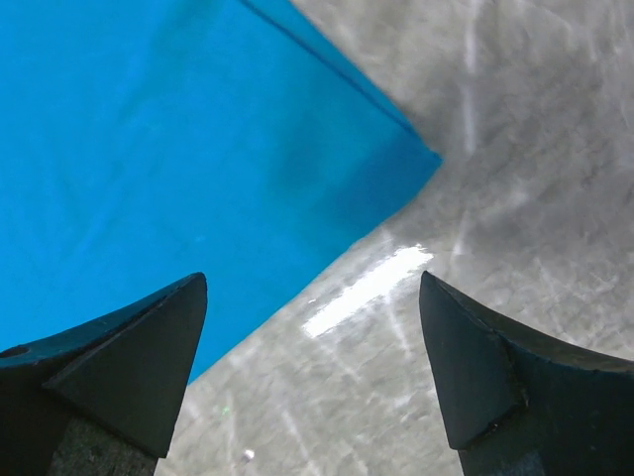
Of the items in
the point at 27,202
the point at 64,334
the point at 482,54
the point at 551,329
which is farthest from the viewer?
the point at 27,202

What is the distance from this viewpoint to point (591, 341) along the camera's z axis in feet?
0.532

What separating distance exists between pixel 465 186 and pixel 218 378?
191 mm

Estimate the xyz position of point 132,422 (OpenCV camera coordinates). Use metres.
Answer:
(-0.047, 0.045, 0.094)

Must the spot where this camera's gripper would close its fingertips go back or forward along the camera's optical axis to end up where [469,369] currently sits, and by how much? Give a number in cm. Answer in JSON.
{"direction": "back", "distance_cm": 5.1}

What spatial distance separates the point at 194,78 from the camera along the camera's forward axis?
179mm

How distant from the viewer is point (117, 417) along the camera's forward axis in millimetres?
87

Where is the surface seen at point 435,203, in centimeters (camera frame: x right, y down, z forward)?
(4.7, -1.4, 16.4)

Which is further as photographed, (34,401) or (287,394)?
(287,394)

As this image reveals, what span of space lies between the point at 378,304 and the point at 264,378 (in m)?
0.093

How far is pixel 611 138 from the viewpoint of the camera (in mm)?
135

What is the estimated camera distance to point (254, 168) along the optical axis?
0.185 m

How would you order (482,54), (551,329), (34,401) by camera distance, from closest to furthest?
(34,401) < (482,54) < (551,329)

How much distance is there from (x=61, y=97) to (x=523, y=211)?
0.782 ft

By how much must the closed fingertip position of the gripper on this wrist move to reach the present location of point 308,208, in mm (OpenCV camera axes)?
(-2, -31, 34)

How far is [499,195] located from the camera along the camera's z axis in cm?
15.4

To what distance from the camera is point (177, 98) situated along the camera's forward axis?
0.611 ft

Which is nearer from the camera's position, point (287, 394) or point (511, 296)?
point (511, 296)

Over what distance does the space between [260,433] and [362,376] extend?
95 millimetres

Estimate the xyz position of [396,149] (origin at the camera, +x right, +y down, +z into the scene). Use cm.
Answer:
(2.9, -3.6, 15.9)

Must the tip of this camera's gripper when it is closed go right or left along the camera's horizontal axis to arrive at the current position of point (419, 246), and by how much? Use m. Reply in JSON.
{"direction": "right", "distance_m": 0.047}

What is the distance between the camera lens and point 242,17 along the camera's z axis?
16.2cm

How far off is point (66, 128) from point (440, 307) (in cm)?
22.1

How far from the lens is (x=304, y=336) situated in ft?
0.698

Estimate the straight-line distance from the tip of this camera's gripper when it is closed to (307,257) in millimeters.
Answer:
45

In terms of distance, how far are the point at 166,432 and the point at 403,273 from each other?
114 millimetres

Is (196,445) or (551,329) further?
(196,445)
